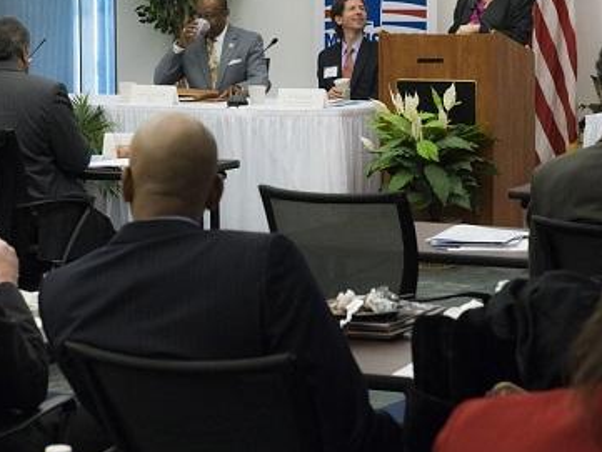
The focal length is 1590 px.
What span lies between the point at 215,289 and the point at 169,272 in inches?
3.8

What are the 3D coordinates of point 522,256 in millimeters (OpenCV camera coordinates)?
(593, 80, 4286)

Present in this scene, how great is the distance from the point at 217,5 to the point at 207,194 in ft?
22.5

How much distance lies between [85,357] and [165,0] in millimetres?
9045

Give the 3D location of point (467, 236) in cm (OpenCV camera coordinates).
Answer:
(47, 3, 455)

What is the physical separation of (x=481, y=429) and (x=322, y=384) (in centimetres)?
110

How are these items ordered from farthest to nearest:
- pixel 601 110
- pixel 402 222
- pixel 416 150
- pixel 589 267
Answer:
pixel 601 110 > pixel 416 150 > pixel 402 222 > pixel 589 267

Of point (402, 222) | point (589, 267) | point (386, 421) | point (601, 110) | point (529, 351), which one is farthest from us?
point (601, 110)

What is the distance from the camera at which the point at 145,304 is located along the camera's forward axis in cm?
268

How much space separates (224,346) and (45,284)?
1.34 ft

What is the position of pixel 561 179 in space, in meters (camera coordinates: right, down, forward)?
(0.63, -0.11, 3.88)

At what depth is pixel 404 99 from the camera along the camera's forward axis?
8336 millimetres

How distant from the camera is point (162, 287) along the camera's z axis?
2.67m

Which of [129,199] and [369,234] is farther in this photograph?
[369,234]

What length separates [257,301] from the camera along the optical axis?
261cm

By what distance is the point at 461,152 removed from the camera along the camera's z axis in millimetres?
8204

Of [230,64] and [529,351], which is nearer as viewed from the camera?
[529,351]

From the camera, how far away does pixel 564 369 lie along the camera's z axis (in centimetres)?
228

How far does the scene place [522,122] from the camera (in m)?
8.62

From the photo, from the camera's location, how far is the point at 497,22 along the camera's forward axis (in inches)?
368

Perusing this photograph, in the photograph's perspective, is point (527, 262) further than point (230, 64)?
No

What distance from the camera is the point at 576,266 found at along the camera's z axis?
12.2ft

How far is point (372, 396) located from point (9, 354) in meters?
2.93
